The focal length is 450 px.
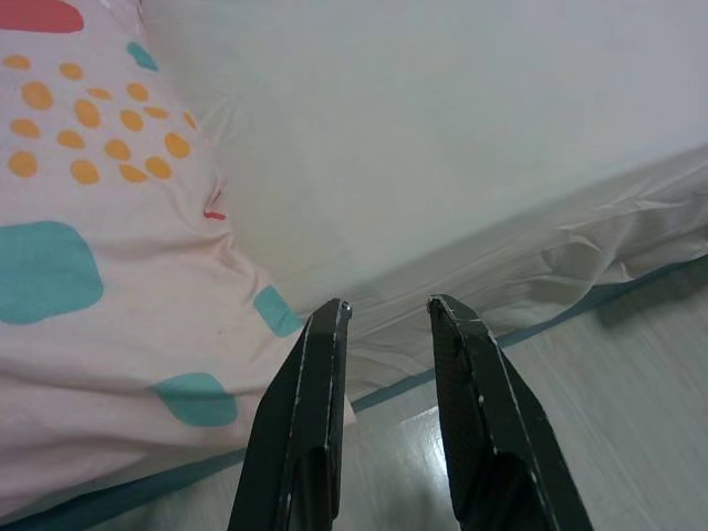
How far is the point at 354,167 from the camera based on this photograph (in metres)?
0.368

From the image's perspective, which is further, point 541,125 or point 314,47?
point 314,47

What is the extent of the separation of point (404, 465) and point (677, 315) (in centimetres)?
56.6

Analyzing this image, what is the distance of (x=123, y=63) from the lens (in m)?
0.307

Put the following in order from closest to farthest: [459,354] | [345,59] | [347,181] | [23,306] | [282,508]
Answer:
[282,508]
[459,354]
[23,306]
[347,181]
[345,59]

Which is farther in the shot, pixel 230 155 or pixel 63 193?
pixel 230 155

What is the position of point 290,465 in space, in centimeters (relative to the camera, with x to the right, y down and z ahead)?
(-1.0, 3.0, 6.6)

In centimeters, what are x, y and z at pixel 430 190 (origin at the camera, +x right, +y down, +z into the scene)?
(5.9, -5.6, 35.9)

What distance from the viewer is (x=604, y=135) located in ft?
1.251

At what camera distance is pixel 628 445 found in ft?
2.267

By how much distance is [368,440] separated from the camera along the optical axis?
68.6cm

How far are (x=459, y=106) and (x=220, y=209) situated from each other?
0.244 meters

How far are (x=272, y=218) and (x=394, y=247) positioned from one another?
3.74 inches

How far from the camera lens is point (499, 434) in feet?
0.226

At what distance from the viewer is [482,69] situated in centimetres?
43.7

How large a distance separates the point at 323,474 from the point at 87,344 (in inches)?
7.34

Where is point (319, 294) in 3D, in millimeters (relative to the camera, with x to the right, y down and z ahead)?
(-27, 25, 325)

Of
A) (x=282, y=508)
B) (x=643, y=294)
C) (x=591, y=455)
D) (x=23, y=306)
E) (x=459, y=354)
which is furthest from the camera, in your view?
(x=643, y=294)

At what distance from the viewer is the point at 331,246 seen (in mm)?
336

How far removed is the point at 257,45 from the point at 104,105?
21.6 cm

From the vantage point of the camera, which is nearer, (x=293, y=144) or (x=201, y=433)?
(x=201, y=433)

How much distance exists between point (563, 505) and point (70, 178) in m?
0.265

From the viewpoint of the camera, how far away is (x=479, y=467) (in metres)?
0.071
